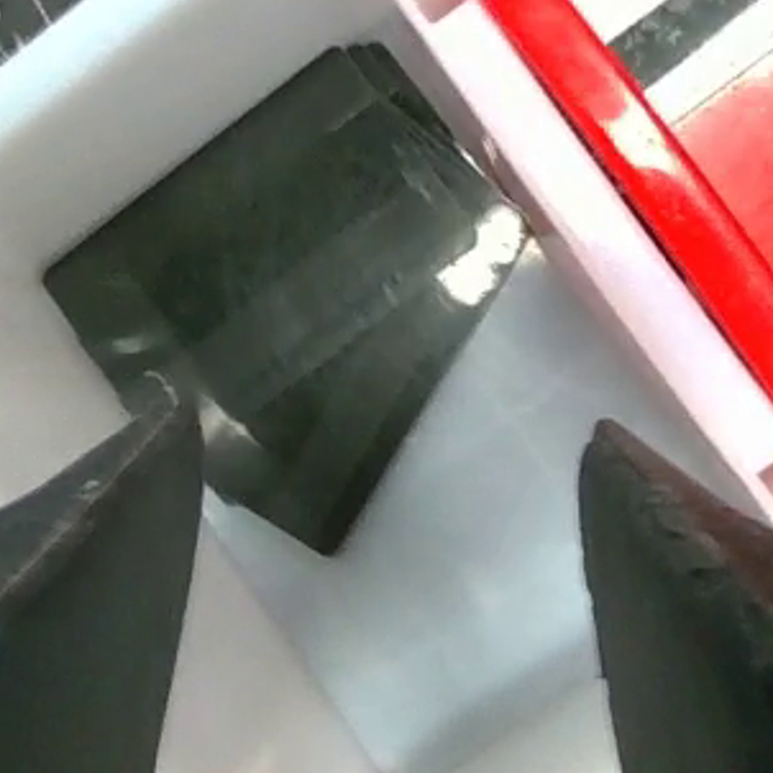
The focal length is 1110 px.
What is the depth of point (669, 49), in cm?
23.0
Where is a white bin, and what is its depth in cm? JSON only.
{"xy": [1, 190], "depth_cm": 19.7}
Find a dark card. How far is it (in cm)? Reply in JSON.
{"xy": [321, 295], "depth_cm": 24.3}
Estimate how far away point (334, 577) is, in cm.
24.8
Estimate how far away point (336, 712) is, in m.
0.248
